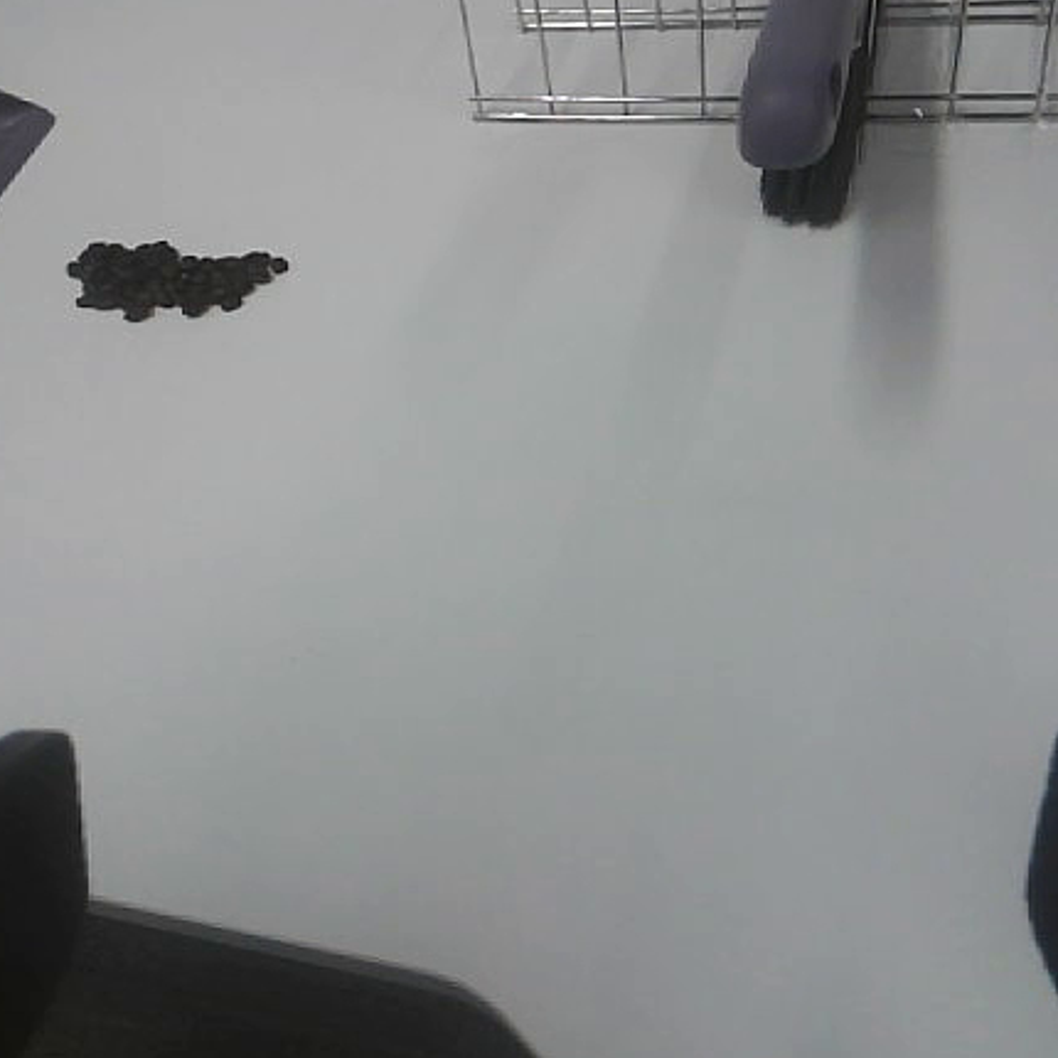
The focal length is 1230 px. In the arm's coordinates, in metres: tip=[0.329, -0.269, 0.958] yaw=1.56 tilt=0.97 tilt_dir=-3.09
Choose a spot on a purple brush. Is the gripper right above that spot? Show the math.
Purple brush: at (813, 70)
Where the gripper would land: below the image
Gap right in the image ≈ 0.069 m
Gap up in the image ≈ 0.259 m
Image right, in the arm's axes = (cos(yaw), sin(yaw)) = (cos(1.56), sin(1.56)) = (0.011, 1.000)
Image up, in the arm's axes = (-sin(yaw), cos(yaw)) = (-1.000, 0.011)
Move = gap right × image right + gap up × image up = 0.069 × (0.011, 1.000) + 0.259 × (-1.000, 0.011) = (-0.258, 0.072) m
New position = tip + move = (0.329, -0.269) + (-0.258, 0.072) = (0.071, -0.197) m
Distance to move = √((-0.258)² + 0.072²) = 0.268 m
Lined up (within 0.02 m)? 0.268 ≥ 0.02, so no
